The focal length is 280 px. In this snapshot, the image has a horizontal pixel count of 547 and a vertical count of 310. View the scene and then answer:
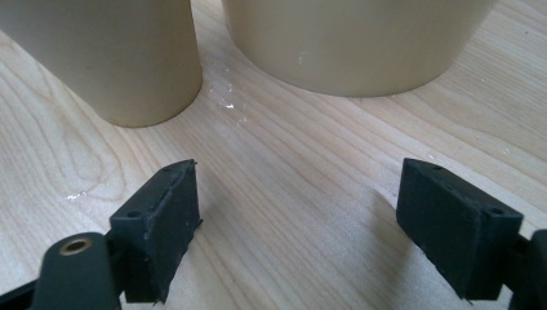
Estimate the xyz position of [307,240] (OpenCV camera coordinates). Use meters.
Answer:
(0.012, 0.031, 0.100)

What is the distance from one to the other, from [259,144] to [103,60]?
6.2 cm

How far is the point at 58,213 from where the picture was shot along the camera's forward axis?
0.339 ft

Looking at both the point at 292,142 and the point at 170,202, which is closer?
the point at 170,202

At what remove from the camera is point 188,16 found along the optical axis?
0.347 feet

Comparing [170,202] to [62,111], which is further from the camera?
[62,111]

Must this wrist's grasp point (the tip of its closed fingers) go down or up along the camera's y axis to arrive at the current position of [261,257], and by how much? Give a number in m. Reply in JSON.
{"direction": "down", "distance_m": 0.029}

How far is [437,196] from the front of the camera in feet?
0.24

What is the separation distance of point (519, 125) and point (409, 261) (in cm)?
8.4

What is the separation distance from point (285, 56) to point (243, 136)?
4.0cm

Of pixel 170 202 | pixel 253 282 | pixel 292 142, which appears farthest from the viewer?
pixel 292 142

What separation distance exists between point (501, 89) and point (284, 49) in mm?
107

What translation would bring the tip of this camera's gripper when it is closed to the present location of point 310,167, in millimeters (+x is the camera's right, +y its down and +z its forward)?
(6, -1, 1)

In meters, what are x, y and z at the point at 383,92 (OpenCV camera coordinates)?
(0.051, -0.029, 0.129)

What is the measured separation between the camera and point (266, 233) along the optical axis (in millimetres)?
101

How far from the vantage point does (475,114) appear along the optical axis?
0.13 meters

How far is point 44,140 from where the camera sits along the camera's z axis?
0.12 meters

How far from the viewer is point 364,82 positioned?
12.2cm

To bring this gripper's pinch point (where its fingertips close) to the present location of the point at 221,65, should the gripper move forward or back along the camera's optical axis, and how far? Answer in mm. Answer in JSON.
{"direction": "forward", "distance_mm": 30}

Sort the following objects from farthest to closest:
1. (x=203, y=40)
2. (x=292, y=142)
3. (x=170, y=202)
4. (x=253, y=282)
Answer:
(x=203, y=40) → (x=292, y=142) → (x=253, y=282) → (x=170, y=202)

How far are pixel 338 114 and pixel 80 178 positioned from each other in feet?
0.36

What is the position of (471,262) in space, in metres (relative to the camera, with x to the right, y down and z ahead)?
(0.045, 0.024, 0.063)

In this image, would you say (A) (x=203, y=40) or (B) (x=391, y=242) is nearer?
(B) (x=391, y=242)

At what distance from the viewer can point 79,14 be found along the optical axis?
74 mm

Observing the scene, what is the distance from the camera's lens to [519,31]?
0.15 m

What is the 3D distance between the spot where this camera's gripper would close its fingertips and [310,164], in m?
0.007
